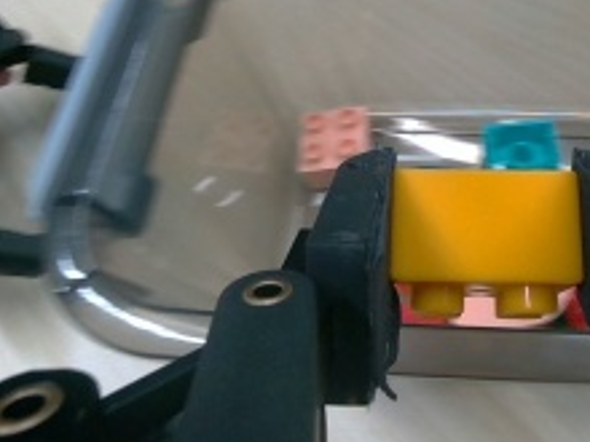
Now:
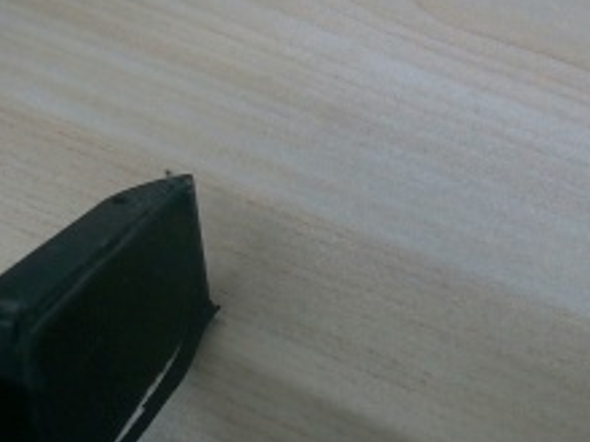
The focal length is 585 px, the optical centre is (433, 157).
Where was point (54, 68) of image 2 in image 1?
out of view
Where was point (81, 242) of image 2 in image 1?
on the gripper
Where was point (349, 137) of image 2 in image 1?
out of view
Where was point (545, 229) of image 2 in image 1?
out of view
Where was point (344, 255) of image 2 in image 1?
out of view
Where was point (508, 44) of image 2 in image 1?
out of view
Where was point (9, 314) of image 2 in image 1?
on the gripper
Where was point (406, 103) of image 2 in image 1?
out of view
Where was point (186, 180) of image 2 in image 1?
on the gripper
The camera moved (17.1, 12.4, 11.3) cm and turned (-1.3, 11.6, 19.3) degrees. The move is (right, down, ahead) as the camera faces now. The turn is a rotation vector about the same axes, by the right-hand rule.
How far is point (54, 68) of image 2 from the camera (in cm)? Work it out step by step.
Match in image 1: out of view, so can't triangulate
Estimated depth: about 12.0 cm
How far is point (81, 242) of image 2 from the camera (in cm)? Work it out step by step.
Match in image 1: it moves with the camera, so can't triangulate
Estimated depth: about 6.4 cm
